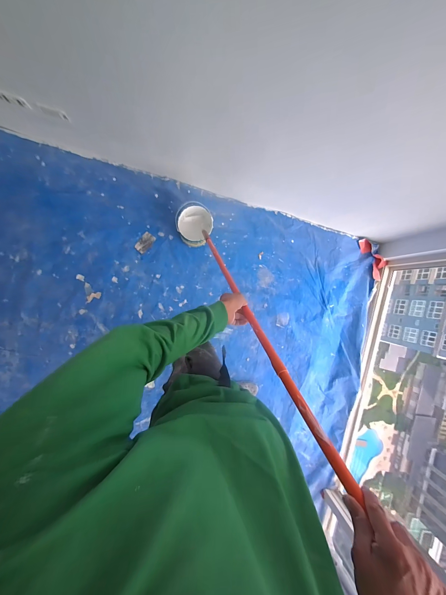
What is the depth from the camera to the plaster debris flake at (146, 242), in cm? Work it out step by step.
Edge pixels: (151, 234), (138, 252)
True span parallel to the image plane ≈ 12.2 cm
Apparent span = √((151 − 138)² + (252 − 234)²) = 22 px
Focal length ≈ 240 px
Distance = focal length × true span / apparent span = 240 × 12.2 / 22 = 133.1 cm
